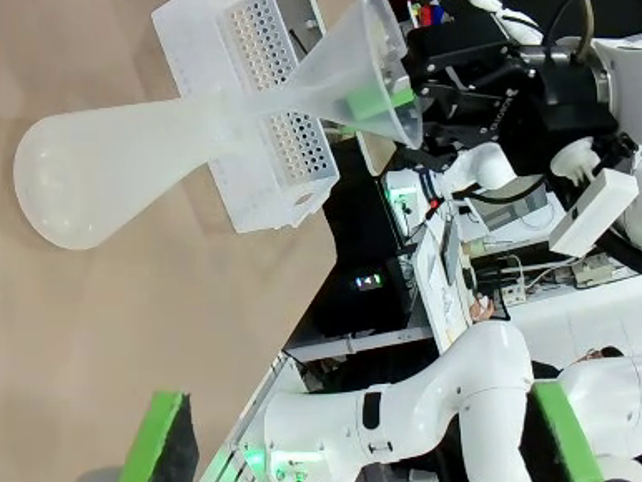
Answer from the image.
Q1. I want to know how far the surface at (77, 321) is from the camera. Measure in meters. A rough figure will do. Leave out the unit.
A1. 0.42

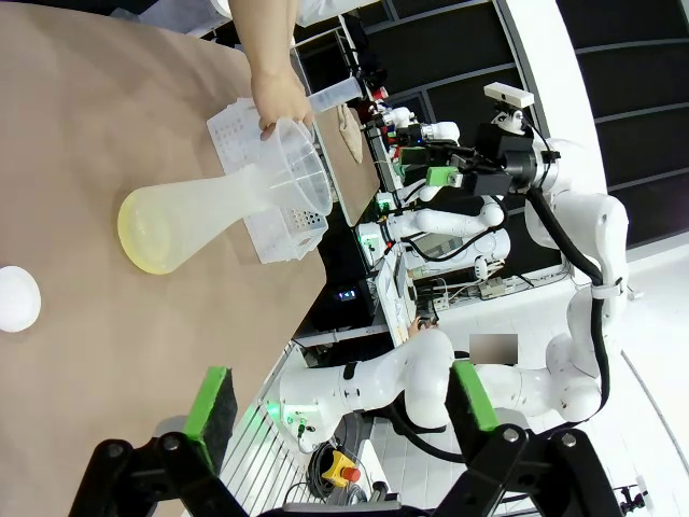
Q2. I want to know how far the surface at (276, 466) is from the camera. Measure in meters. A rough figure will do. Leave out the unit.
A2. 0.76

